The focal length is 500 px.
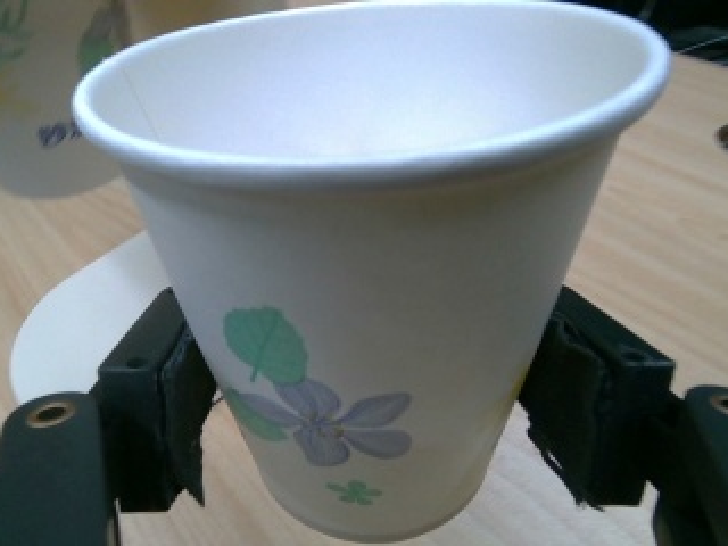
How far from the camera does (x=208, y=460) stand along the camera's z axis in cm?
18.3

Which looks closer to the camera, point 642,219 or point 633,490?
point 633,490

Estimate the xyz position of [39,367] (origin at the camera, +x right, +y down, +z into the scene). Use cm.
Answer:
(-13.7, 4.0, 19.6)

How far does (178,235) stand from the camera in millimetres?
52

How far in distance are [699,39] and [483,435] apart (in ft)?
7.51

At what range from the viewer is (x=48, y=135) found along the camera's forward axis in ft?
0.39

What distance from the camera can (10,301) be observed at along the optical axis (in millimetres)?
231

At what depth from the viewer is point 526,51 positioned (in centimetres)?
8.1

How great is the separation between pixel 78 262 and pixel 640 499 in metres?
0.26

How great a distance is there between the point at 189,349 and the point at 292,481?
0.03 metres

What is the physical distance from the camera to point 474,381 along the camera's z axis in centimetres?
6.6

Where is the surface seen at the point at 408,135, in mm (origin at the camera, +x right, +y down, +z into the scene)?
(8, -26, 95)

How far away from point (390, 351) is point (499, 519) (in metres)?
0.14

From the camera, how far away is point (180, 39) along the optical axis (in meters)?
0.08

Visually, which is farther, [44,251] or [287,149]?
[44,251]

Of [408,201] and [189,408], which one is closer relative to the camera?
[408,201]

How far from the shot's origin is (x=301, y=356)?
0.06 meters

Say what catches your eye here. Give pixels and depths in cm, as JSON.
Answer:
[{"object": "paper cup", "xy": [385, 262], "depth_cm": 4.8}]
